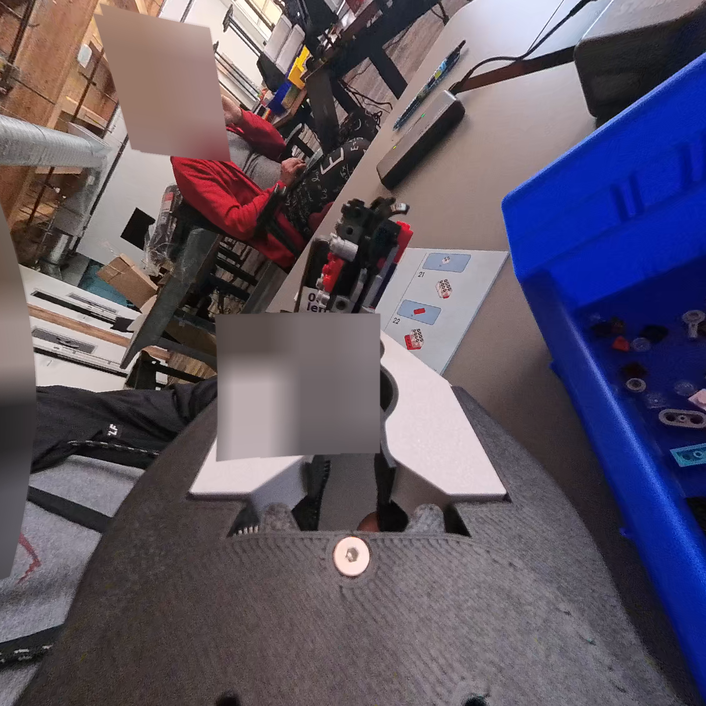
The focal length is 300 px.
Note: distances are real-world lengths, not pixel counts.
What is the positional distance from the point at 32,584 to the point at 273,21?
7.220 meters

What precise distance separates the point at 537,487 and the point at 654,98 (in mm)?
156

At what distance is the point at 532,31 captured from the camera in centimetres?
34.2

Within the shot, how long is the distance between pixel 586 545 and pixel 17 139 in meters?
5.087

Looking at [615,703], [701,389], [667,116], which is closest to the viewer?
[615,703]

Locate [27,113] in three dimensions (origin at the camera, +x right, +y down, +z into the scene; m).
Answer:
(-4.099, -3.013, 3.725)

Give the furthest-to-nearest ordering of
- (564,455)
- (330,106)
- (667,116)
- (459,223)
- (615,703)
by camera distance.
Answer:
1. (330,106)
2. (459,223)
3. (564,455)
4. (667,116)
5. (615,703)

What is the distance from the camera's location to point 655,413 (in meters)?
0.153

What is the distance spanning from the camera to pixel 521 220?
0.510ft

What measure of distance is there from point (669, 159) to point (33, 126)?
5601 mm

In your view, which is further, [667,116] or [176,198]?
[176,198]

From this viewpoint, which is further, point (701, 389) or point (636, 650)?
point (701, 389)

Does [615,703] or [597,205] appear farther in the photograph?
[597,205]

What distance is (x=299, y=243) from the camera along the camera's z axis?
1362 millimetres

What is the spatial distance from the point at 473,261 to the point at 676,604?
248 millimetres

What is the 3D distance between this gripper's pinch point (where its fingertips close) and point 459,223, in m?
0.230

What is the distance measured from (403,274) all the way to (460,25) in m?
0.467

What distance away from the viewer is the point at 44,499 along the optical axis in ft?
0.914

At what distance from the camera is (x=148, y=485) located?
2.54 inches

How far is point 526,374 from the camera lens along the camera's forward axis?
208 mm

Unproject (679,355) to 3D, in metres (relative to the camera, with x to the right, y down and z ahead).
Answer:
(0.170, 0.001, 0.154)

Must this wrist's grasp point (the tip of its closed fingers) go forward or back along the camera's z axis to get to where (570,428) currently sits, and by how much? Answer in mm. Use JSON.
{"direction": "forward", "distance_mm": 26}

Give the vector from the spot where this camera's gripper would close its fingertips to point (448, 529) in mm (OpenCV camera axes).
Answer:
(22, 53, -89)

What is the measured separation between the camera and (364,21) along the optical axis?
3.497ft

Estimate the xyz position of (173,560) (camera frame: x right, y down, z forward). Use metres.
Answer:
(-0.032, 0.037, 0.053)

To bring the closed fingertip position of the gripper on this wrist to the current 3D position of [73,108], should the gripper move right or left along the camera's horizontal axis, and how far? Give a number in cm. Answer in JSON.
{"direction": "left", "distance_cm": 438.1}

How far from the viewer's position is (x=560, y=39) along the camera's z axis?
0.305 m
